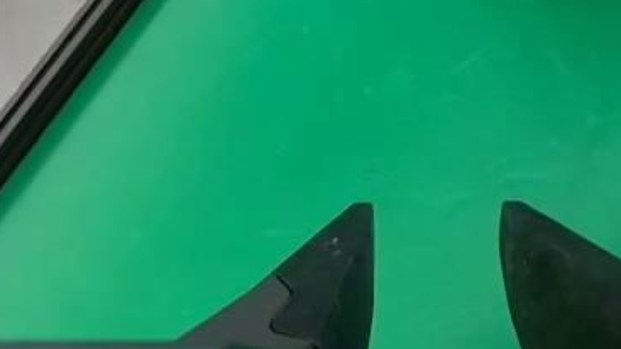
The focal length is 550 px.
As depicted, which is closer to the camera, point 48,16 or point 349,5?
point 349,5

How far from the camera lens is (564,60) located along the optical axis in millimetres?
250

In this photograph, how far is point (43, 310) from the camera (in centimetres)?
31.6

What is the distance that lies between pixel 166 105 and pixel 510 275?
27.1 cm

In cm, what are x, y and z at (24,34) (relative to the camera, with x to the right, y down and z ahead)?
(-84.4, -42.1, 174.1)

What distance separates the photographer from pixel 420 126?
0.880 feet

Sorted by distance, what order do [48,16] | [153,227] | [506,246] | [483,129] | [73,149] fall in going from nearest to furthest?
[506,246] < [483,129] < [153,227] < [73,149] < [48,16]

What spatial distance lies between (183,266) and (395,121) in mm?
130

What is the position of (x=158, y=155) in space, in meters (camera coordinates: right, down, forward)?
(-0.084, -0.012, 0.324)

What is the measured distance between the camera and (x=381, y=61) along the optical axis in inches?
11.39

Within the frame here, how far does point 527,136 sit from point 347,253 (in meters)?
0.191

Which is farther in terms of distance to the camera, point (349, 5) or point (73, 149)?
point (73, 149)

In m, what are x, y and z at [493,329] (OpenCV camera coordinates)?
(0.077, 0.065, 0.225)

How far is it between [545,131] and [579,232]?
50mm

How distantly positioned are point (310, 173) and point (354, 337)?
204mm

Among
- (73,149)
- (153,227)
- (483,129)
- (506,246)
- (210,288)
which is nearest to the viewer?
(506,246)

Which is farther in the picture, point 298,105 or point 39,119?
point 39,119

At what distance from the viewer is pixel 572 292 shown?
0.072m

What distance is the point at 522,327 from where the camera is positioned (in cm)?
9.3

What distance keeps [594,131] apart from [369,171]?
0.108 m

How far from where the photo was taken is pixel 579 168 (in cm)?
23.1

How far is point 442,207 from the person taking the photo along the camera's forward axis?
25.0 cm

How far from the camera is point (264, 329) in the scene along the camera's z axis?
0.204 ft
